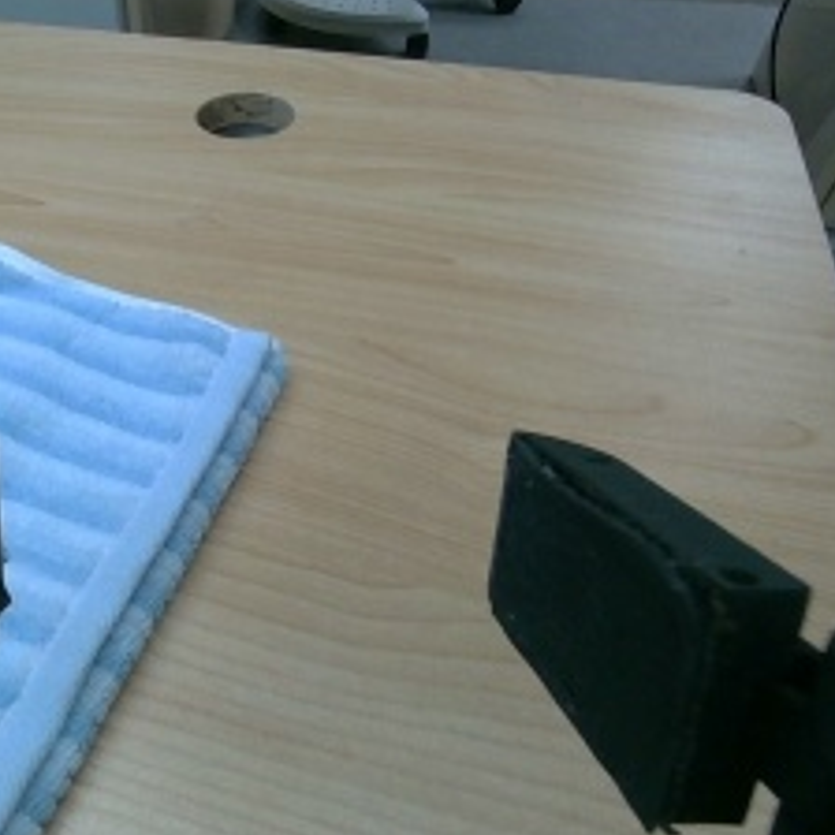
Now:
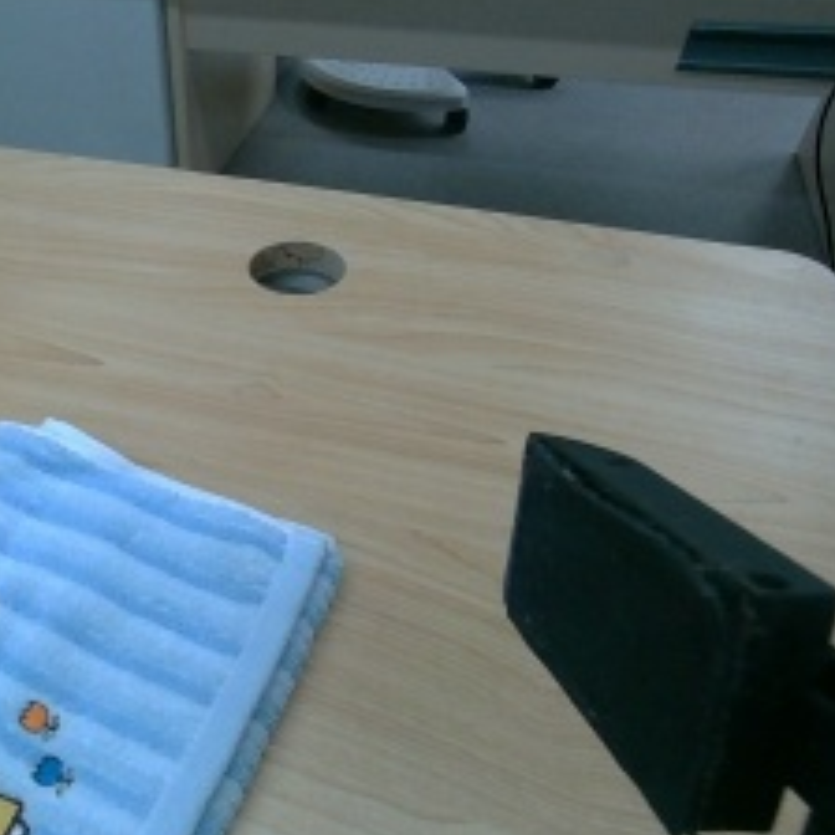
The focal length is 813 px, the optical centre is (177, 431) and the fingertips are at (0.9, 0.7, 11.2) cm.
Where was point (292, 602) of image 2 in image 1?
[234, 393]
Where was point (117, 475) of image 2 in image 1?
[56, 287]
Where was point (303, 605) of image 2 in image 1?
[246, 397]
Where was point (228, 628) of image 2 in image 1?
[169, 418]
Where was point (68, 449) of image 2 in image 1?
[5, 263]
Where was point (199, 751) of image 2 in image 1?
[138, 526]
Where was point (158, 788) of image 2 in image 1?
[95, 559]
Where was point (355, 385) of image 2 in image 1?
[303, 216]
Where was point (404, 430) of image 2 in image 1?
[352, 253]
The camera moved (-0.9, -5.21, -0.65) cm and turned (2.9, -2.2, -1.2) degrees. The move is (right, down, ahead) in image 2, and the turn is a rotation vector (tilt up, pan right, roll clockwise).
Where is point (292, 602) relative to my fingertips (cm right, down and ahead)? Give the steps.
Same point in image 1: (234, 393)
Lens distortion: small
Without the rotation = (234, 393) rotated by (-2.9, 2.2, 1.2) degrees = (266, 436)
Shift in y = 436 − 602 = -166 px
Pixels from centre = 436 − 431 = 5 px
Depth = (focal length × move down − pixels from centre × move ahead) / shift = (813 × (-5.21) − 5 × (-0.65)) / (-166) = (-4235.73 − (-3.25)) / (-166) = -4232.48 / (-166) = 25.5 cm
Right of the camera = (x − centre x) × depth / focal length = (292 − 177) × 25.5 / 813 = 3.6 cm
Down from the camera = (y − centre y) × depth / focal length = (602 − 431) × 25.5 / 813 = 5.4 cm
From the fingertips = (right, down, depth) − fingertips = (3.6, 5.4, 25.5) − (0.9, 0.7, 11.2) = (2.7, 4.7, 14.3) cm
Would closing now pinch that exact spot? no
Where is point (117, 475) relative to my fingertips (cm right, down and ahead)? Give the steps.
Same point in image 1: (56, 287)
Lens distortion: small
Without the rotation = (56, 287) rotated by (-2.9, 2.2, 1.2) degrees = (91, 328)
Shift in y = 328 − 475 = -147 px
Pixels from centre = 328 − 431 = -103 px
Depth = (focal length × move down − pixels from centre × move ahead) / shift = (813 × (-5.21) − (-103) × (-0.65)) / (-147) = (-4235.73 − 66.95) / (-147) = -4302.68 / (-147) = 29.3 cm
Right of the camera = (x − centre x) × depth / focal length = (117 − 177) × 29.3 / 813 = -2.2 cm
Down from the camera = (y − centre y) × depth / focal length = (475 − 431) × 29.3 / 813 = 1.6 cm
From the fingertips = (right, down, depth) − fingertips = (-2.2, 1.6, 29.3) − (0.9, 0.7, 11.2) = (-3.1, 0.9, 18.1) cm
Would closing now pinch that exact spot? no
